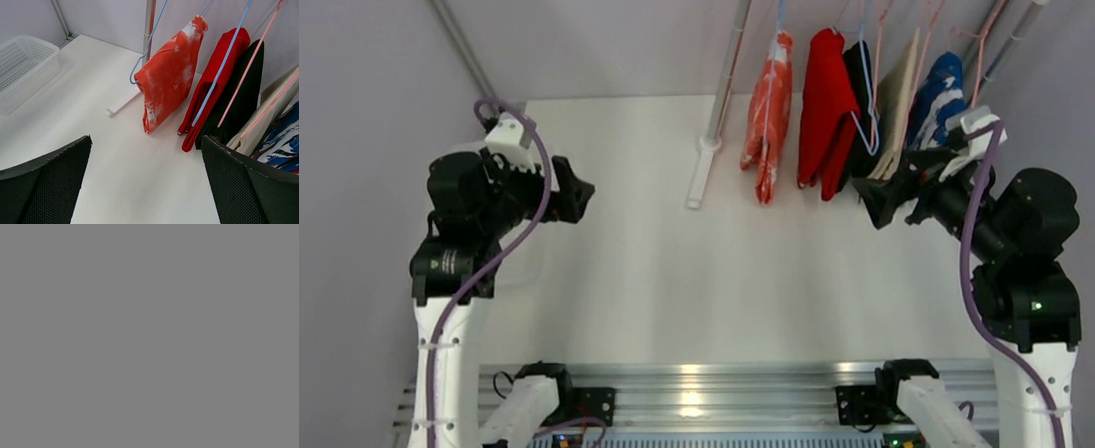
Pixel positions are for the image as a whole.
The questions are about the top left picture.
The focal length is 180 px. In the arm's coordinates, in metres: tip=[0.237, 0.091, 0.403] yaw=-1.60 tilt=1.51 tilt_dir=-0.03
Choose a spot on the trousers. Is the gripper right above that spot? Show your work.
Trousers: at (169, 74)
Where the gripper would land: (149, 213)
Offset right in the picture: about 0.053 m
Offset up in the picture: about 0.282 m
Picture right, in the arm's axes = (cos(yaw), sin(yaw)) = (cos(-1.60), sin(-1.60)) = (-0.029, -1.000)
Picture up, in the arm's axes = (-sin(yaw), cos(yaw)) = (1.000, -0.029)
Move = offset right * picture right + offset up * picture up = 0.053 * (-0.029, -1.000) + 0.282 * (1.000, -0.029) = (0.280, -0.061) m
New position = tip + move = (0.237, 0.091) + (0.280, -0.061) = (0.517, 0.030) m
Length of the move = sqrt(0.280^2 + (-0.061)^2) = 0.287 m
Lined up (within 0.02 m)? 0.287 >= 0.02, so no
